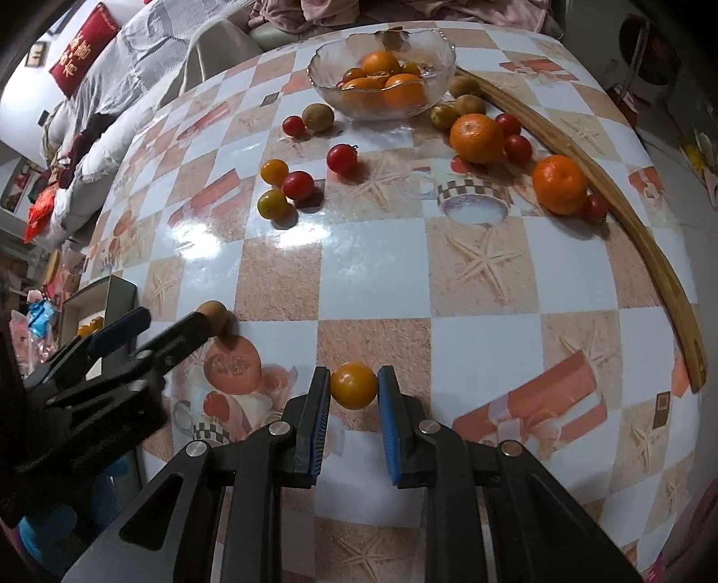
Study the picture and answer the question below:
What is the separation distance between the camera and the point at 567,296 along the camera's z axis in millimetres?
127

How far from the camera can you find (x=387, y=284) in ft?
0.519

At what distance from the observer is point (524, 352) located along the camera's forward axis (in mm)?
129

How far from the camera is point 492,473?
0.060 meters

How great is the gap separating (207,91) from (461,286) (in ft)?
1.551

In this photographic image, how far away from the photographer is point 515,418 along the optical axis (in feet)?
0.400

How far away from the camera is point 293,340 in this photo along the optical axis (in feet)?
0.543

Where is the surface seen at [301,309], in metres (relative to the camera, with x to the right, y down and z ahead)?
(-0.031, 0.002, 0.169)

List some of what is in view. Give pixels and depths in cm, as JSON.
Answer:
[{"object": "yellow tomato", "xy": [354, 385], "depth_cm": 11.2}]

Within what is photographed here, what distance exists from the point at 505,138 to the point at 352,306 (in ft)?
0.525

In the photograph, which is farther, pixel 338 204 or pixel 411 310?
pixel 338 204

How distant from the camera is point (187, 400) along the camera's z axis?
0.583ft

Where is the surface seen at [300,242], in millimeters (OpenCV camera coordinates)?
(-35, -42, 180)

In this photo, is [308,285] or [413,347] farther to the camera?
[308,285]

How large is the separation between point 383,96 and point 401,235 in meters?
0.101

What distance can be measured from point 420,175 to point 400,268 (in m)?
0.071

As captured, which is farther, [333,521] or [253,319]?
[253,319]

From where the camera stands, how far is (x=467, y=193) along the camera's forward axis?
158 mm
